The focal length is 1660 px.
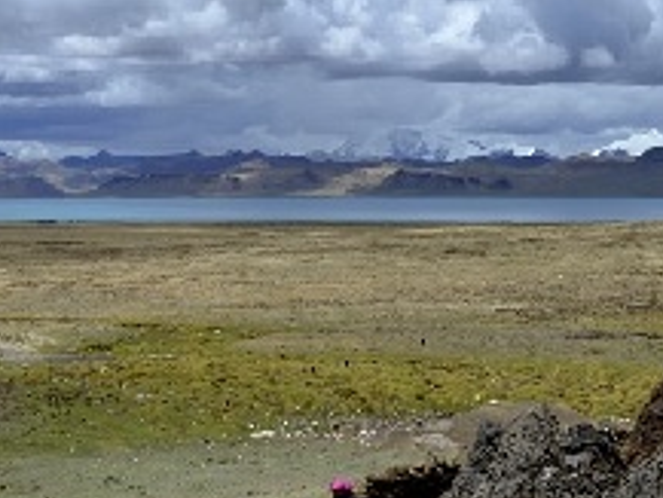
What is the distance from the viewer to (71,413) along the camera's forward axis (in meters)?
47.2

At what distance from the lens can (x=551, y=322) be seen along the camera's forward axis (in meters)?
77.3

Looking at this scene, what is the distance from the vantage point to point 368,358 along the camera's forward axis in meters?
61.2

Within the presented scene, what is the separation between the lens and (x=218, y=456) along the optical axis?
137 ft

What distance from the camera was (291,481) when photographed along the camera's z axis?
124ft

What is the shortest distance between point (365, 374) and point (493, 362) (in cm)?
670

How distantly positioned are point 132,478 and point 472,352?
2708 cm

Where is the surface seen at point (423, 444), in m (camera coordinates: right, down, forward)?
(2.29, 4.89, 41.24)

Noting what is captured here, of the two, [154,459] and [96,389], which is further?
[96,389]

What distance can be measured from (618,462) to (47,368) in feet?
102

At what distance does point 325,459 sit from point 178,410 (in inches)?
320

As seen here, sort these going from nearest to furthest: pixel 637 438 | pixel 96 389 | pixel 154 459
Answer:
1. pixel 637 438
2. pixel 154 459
3. pixel 96 389

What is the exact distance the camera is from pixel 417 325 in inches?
3017

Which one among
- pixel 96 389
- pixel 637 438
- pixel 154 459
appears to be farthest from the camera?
pixel 96 389

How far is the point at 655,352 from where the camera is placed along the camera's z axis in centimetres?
6336

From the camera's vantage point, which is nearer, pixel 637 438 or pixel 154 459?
pixel 637 438

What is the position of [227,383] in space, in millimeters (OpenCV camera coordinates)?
(-3335, 4316, 52929)

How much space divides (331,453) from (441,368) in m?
17.1

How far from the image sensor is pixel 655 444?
31.5m

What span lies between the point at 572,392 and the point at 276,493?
18.6 m

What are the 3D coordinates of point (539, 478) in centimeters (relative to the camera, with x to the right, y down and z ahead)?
(368, 407, 2931)

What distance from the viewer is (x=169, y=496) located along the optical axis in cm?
3635
